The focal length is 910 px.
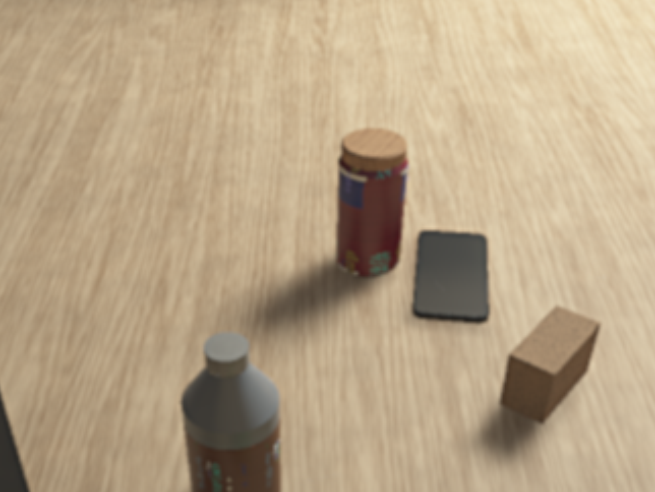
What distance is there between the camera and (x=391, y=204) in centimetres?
87.7

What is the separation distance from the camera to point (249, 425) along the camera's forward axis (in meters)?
0.588

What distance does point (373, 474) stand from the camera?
697mm

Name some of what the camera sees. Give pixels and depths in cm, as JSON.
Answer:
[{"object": "jar", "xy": [371, 202], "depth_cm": 87.0}, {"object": "phone", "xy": [452, 277], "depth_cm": 91.2}, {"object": "bottle", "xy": [232, 440], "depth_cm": 58.8}]

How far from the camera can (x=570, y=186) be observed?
3.557 feet

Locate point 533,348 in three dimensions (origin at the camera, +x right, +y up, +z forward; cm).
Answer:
(16.8, -8.5, 74.5)

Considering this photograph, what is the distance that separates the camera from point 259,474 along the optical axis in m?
0.615

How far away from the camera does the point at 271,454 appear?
61.7 cm

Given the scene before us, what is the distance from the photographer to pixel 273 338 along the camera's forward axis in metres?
0.839

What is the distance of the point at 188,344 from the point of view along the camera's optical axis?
829mm
